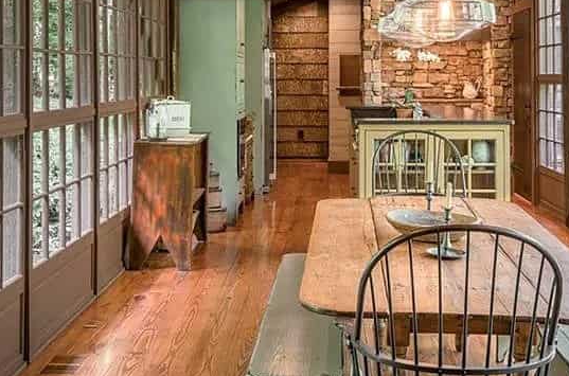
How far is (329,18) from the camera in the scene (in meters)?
11.4

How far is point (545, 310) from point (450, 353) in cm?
152

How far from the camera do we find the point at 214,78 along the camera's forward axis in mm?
6772

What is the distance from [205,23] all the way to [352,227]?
13.4 ft

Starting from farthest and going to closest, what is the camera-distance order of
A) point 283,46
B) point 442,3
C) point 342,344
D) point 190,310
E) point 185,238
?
1. point 283,46
2. point 185,238
3. point 190,310
4. point 442,3
5. point 342,344

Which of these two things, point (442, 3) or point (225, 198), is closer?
point (442, 3)

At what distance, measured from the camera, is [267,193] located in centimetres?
878

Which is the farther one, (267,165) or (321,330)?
(267,165)

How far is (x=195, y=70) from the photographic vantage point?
6806 millimetres

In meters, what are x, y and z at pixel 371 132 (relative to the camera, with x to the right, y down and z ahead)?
(0.66, -0.42, 5.65)

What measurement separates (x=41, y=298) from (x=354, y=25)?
818 centimetres

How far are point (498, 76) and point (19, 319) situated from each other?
7182 millimetres

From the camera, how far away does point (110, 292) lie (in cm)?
483

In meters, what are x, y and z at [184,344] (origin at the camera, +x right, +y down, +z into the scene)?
(-0.49, 0.77, 3.85)

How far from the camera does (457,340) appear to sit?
12.1 ft

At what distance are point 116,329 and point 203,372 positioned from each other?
827 mm

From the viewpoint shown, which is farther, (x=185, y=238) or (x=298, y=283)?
(x=185, y=238)

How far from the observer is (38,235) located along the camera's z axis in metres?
3.89

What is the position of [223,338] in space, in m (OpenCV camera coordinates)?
(-0.31, 0.76, 3.92)

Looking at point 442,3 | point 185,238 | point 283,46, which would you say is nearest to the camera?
point 442,3

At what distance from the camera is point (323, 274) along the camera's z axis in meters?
2.41

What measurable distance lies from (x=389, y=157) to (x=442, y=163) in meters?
1.27

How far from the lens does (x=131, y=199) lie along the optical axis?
542 centimetres
